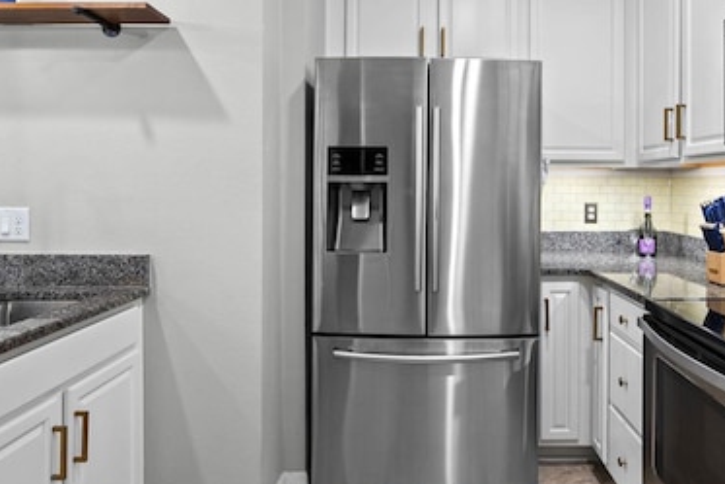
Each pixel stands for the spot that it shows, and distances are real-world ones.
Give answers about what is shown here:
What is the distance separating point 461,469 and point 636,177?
1.75 m

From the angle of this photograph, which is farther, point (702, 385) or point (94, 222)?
point (94, 222)

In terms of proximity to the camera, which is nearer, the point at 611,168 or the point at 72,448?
the point at 72,448

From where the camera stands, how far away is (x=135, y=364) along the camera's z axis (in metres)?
2.60

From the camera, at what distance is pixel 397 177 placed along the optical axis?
288 centimetres

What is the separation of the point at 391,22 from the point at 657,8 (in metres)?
1.21

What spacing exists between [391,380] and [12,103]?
1682 millimetres

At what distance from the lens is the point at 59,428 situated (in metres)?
2.09

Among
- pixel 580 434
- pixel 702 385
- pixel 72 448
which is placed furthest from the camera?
pixel 580 434

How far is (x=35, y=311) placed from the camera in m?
2.46

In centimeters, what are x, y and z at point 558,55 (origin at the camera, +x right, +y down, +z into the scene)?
(93, -88, 342)

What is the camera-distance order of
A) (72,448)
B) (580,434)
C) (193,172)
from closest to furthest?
1. (72,448)
2. (193,172)
3. (580,434)

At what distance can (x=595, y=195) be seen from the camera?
3.73 metres

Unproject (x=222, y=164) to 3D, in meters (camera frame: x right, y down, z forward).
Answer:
(-0.48, -0.27, 2.63)

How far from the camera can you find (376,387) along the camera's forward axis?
296 cm

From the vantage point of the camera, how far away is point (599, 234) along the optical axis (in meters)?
3.74

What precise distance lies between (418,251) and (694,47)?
1.29 meters

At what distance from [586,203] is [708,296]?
4.90 ft

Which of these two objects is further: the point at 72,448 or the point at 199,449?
the point at 199,449

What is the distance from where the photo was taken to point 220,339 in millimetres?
2696

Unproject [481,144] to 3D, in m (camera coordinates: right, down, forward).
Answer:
(0.46, -0.38, 2.86)

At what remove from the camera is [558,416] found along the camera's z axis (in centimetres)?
329

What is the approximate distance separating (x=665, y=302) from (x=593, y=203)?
1.65 metres
